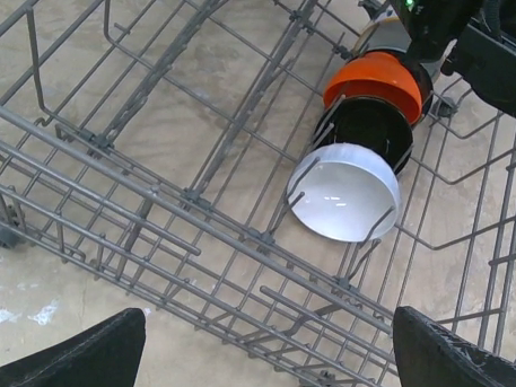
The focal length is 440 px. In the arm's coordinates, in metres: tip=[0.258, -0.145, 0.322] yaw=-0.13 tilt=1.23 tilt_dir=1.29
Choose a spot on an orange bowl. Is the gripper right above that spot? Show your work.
Orange bowl: at (375, 75)
Where the gripper would land: (153, 379)
Offset right in the image ≈ 0.178 m
Offset up in the image ≈ 0.306 m
Image right, in the arm's axes = (cos(yaw), sin(yaw)) = (cos(-0.13), sin(-0.13)) = (0.992, -0.130)
Image up, in the arm's axes = (-sin(yaw), cos(yaw)) = (0.130, 0.992)
Move = offset right * image right + offset up * image up = 0.178 * (0.992, -0.130) + 0.306 * (0.130, 0.992) = (0.216, 0.280) m
Goal = tip + move = (0.258, -0.145) + (0.216, 0.280) = (0.474, 0.135) m
Distance to move = sqrt(0.216^2 + 0.280^2) = 0.354 m
Lined up (within 0.02 m)? 0.354 >= 0.02, so no
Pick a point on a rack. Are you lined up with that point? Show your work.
Rack: at (54, 115)
Where the gripper would land: (153, 379)
Offset right in the image ≈ -0.125 m
Offset up in the image ≈ 0.250 m
Image right, in the arm's axes = (cos(yaw), sin(yaw)) = (cos(-0.13), sin(-0.13)) = (0.992, -0.130)
Image up, in the arm's axes = (-sin(yaw), cos(yaw)) = (0.130, 0.992)
Move = offset right * image right + offset up * image up = -0.125 * (0.992, -0.130) + 0.250 * (0.130, 0.992) = (-0.091, 0.264) m
Goal = tip + move = (0.258, -0.145) + (-0.091, 0.264) = (0.167, 0.119) m
Distance to move = sqrt((-0.091)^2 + 0.264^2) = 0.279 m
Lined up (within 0.02 m)? 0.279 >= 0.02, so no
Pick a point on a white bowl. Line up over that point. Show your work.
White bowl: at (350, 187)
Where the gripper would land: (153, 379)
Offset right in the image ≈ 0.169 m
Offset up in the image ≈ 0.193 m
Image right, in the arm's axes = (cos(yaw), sin(yaw)) = (cos(-0.13), sin(-0.13)) = (0.992, -0.130)
Image up, in the arm's axes = (-sin(yaw), cos(yaw)) = (0.130, 0.992)
Move = offset right * image right + offset up * image up = 0.169 * (0.992, -0.130) + 0.193 * (0.130, 0.992) = (0.193, 0.169) m
Goal = tip + move = (0.258, -0.145) + (0.193, 0.169) = (0.451, 0.024) m
Distance to move = sqrt(0.193^2 + 0.169^2) = 0.257 m
Lined up already (within 0.02 m)? 0.257 >= 0.02, so no
